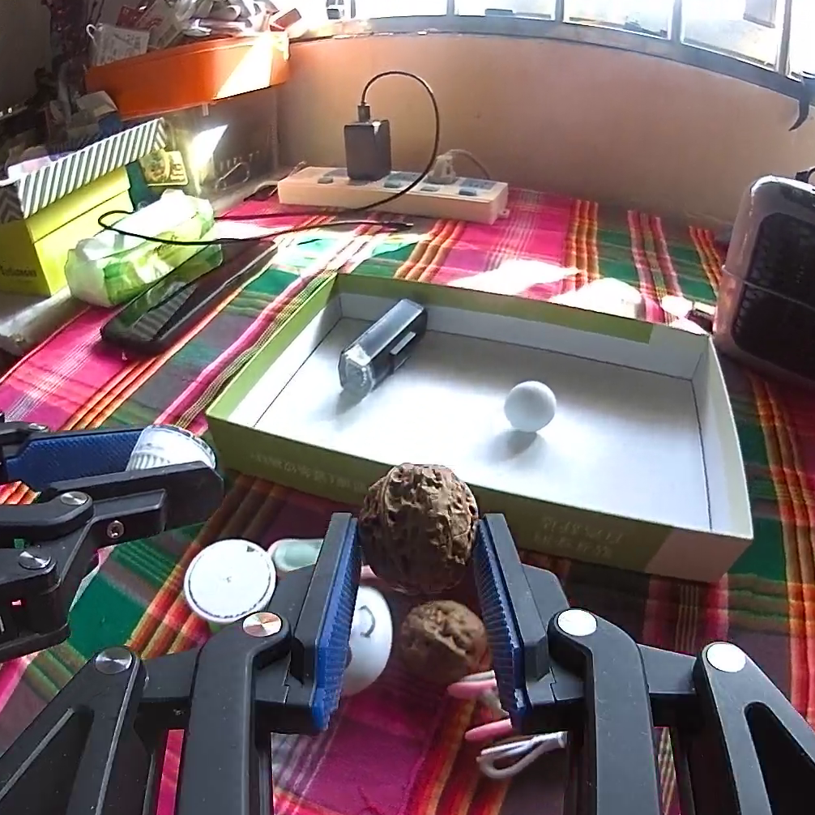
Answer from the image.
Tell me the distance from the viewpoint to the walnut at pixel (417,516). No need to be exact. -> 4 inches.
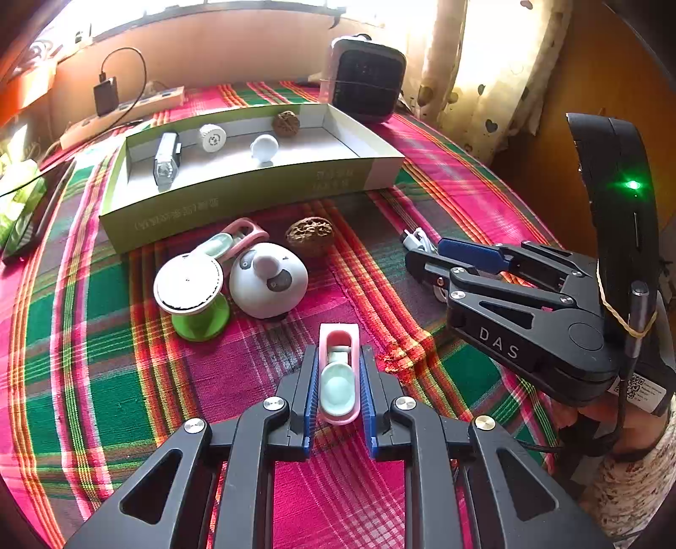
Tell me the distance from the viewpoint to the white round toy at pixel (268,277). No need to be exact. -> 5 inches.
